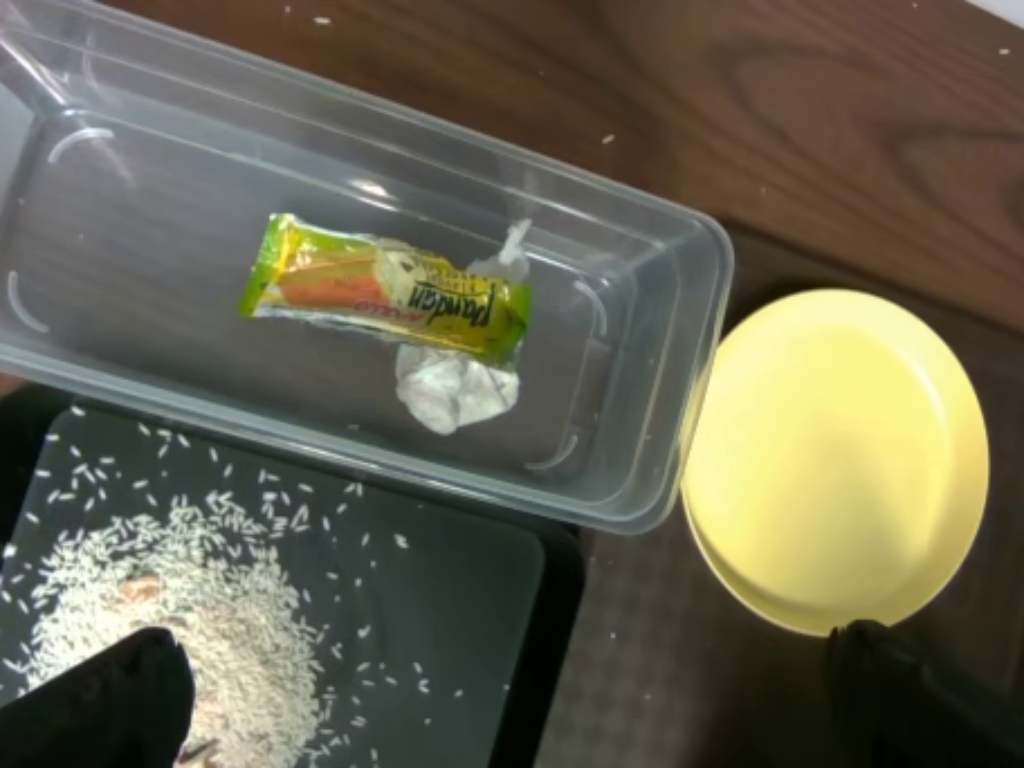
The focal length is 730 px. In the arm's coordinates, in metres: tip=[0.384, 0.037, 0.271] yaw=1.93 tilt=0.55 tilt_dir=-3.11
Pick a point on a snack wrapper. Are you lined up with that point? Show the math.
Snack wrapper: pixel (333, 279)
Going straight down, the gripper lands at: (387, 506)
Gap right in the picture ≈ -0.029 m
Gap up in the picture ≈ 0.107 m
Picture right, in the arm's axes = (cos(yaw), sin(yaw)) = (cos(1.93), sin(1.93)) = (-0.352, 0.936)
Picture up, in the arm's axes = (-sin(yaw), cos(yaw)) = (-0.936, -0.352)
Move = gap right × picture right + gap up × picture up = -0.029 × (-0.352, 0.936) + 0.107 × (-0.936, -0.352) = (-0.090, -0.065) m
Goal = tip + move = (0.384, 0.037) + (-0.090, -0.065) = (0.294, -0.028) m
Length of the move = √((-0.090)² + (-0.065)²) = 0.111 m
Lined up (within 0.02 m)? 0.111 ≥ 0.02, so no
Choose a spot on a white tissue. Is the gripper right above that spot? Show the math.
White tissue: pixel (454, 391)
Going straight down, the gripper lands at: (387, 506)
Gap right in the picture ≈ 0.028 m
Gap up in the picture ≈ 0.056 m
Picture right, in the arm's axes = (cos(yaw), sin(yaw)) = (cos(1.93), sin(1.93)) = (-0.352, 0.936)
Picture up, in the arm's axes = (-sin(yaw), cos(yaw)) = (-0.936, -0.352)
Move = gap right × picture right + gap up × picture up = 0.028 × (-0.352, 0.936) + 0.056 × (-0.936, -0.352) = (-0.062, 0.006) m
Goal = tip + move = (0.384, 0.037) + (-0.062, 0.006) = (0.322, 0.043) m
Length of the move = √((-0.062)² + 0.006²) = 0.062 m
Lined up (within 0.02 m)? 0.062 ≥ 0.02, so no
